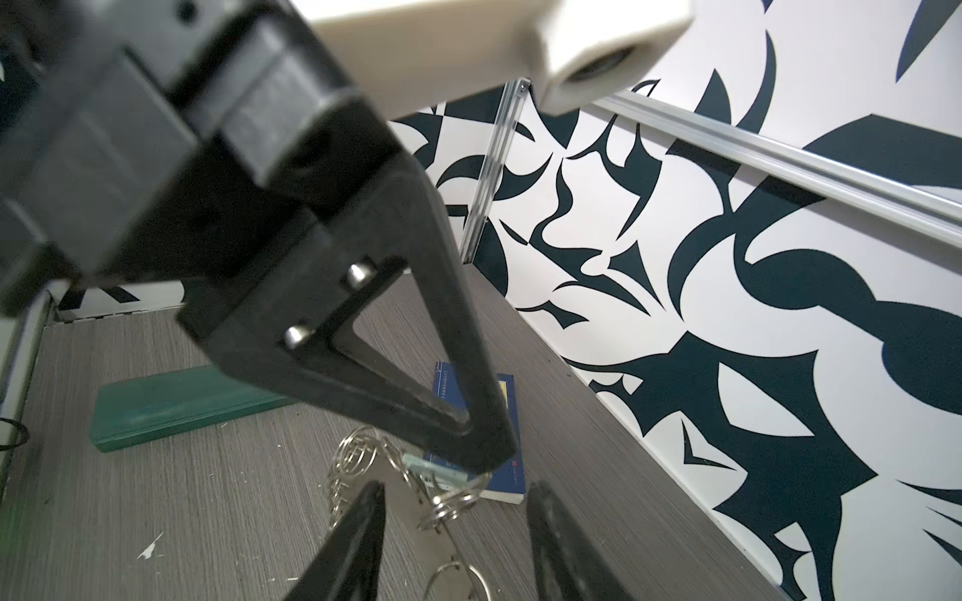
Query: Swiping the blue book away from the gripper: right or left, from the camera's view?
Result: right
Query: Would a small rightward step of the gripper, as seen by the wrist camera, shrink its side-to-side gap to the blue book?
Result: yes
